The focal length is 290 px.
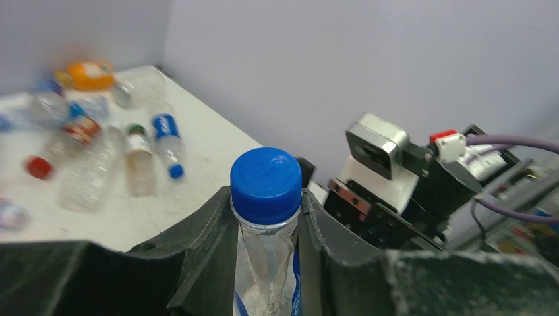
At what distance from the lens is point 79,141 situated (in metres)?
0.543

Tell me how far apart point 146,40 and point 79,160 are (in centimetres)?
46.0

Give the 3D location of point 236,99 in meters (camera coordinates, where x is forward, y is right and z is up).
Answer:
(0.873, -0.125, 0.192)

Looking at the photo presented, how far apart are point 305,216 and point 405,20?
644mm

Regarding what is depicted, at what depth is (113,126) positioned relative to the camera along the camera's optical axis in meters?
0.598

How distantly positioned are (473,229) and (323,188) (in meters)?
0.383

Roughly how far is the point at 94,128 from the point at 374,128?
1.879ft

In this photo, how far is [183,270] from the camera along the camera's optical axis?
0.062 meters

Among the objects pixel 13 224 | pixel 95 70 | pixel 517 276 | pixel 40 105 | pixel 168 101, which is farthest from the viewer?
pixel 168 101

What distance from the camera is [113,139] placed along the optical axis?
0.591 meters

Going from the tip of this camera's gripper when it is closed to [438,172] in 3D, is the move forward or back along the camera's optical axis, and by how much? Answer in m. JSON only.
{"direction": "forward", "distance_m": 0.093}

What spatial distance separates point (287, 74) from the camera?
76.7cm

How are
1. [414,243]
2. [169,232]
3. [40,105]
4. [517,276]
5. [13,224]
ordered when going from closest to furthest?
[517,276], [169,232], [414,243], [13,224], [40,105]

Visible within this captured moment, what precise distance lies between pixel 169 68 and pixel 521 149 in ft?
3.249

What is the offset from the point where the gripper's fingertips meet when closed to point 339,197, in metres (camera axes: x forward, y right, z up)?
(0.104, 0.060, -0.015)

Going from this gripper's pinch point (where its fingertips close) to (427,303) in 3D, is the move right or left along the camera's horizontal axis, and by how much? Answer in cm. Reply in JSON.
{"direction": "right", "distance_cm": 2.1}

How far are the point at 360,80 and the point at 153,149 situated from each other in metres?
0.514

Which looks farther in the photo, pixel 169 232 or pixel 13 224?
pixel 13 224

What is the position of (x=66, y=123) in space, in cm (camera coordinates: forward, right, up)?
(54.6, -41.0, 7.4)

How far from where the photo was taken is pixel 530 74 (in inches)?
21.90

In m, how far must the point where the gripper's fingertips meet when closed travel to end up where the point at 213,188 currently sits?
0.526

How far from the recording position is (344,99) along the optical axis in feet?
2.392

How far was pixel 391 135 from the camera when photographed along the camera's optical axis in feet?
0.696

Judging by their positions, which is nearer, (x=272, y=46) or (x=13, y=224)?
(x=13, y=224)

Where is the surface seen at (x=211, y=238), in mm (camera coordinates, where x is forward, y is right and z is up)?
(87, -20, -23)

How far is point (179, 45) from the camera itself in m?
0.880

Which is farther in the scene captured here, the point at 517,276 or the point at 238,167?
the point at 238,167
